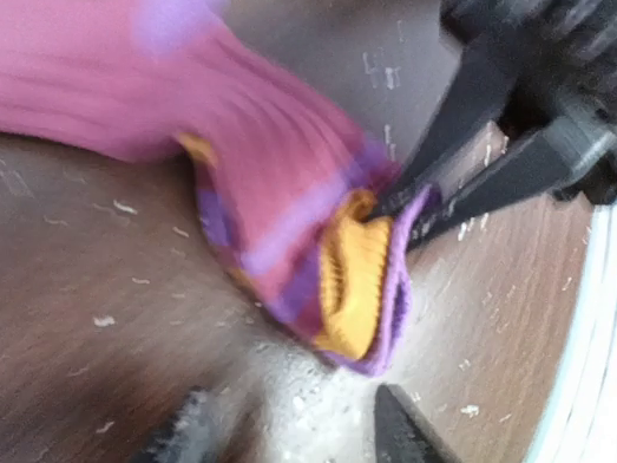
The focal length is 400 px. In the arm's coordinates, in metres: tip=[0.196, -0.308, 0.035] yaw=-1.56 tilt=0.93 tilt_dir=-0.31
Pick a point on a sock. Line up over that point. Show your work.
Sock: at (132, 73)
Spot straight below the gripper: (258, 396)
Error right in the image ≈ -0.057 m
Error up in the image ≈ 0.113 m
Image right, in the arm's axes = (cos(yaw), sin(yaw)) = (cos(-1.56), sin(-1.56)) = (0.011, -1.000)
Image up, in the arm's axes = (-sin(yaw), cos(yaw)) = (1.000, 0.011)
Move = error right × image right + error up × image up = -0.057 × (0.011, -1.000) + 0.113 × (1.000, 0.011) = (0.112, 0.058) m
New position = tip + move = (0.196, -0.308) + (0.112, 0.058) = (0.308, -0.250) m
Distance to move = √(0.112² + 0.058²) = 0.126 m
Lined up to begin with (within 0.02 m)? 0.126 ≥ 0.02, so no
